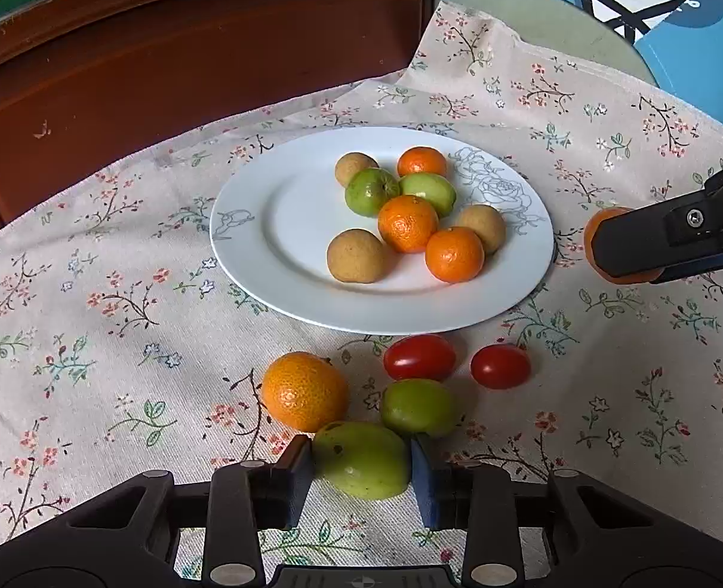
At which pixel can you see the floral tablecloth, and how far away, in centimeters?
[65,343], 20.5 centimeters

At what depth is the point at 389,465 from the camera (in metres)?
0.132

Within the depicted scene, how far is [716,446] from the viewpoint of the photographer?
0.154m

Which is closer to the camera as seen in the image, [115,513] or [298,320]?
[115,513]

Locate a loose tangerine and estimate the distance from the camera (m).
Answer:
(305, 389), 0.159 m

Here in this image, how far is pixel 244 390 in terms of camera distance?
0.187 m

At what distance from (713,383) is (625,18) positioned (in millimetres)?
269

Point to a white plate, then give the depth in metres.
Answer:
(268, 236), 0.250 metres

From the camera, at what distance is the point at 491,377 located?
0.589 feet

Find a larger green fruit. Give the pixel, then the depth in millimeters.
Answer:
(362, 460), 132 millimeters

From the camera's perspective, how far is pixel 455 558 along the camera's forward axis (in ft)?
0.442

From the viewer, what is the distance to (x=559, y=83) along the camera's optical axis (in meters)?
0.322

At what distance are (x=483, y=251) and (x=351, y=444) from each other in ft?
0.418

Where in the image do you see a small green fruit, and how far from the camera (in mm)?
[419,406], 158 mm

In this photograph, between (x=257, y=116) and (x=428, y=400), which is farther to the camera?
(x=257, y=116)

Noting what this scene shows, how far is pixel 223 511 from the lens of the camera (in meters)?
0.076

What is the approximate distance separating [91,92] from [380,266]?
0.852 feet

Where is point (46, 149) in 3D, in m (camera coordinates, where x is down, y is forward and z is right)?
(-0.118, 0.268, -0.241)

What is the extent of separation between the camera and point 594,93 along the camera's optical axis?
301 mm

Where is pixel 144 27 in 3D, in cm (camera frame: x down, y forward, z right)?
(-20.2, 25.9, -16.0)

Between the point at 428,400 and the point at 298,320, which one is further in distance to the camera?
the point at 298,320

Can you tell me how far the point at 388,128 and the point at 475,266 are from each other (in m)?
0.166
